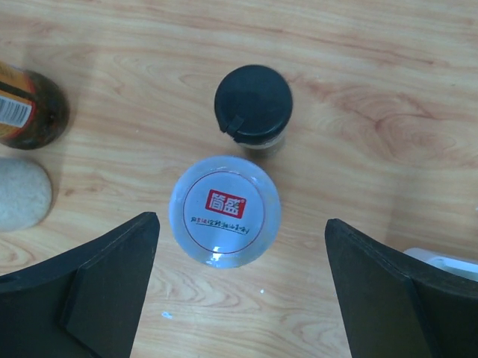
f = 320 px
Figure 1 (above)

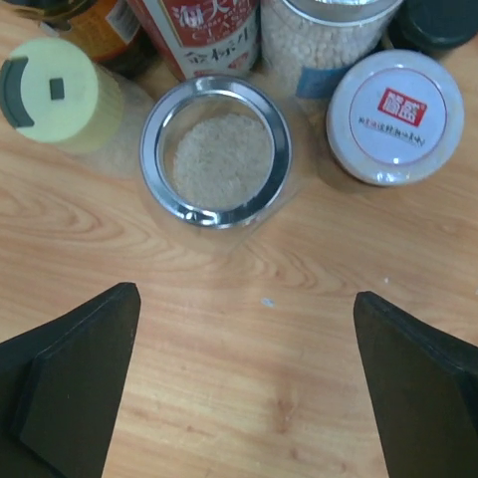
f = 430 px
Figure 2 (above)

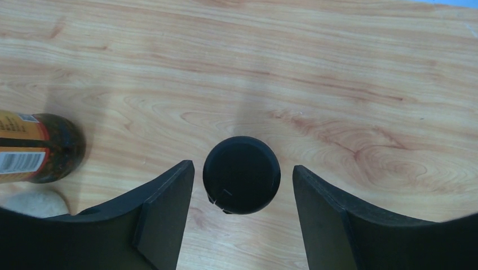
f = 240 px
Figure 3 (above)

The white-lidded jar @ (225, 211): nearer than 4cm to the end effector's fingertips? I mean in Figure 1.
yes
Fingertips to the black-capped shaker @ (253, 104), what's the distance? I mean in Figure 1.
Around 6.1cm to the black-capped shaker @ (253, 104).
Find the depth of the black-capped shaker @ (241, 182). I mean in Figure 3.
Estimated at 12.4cm.
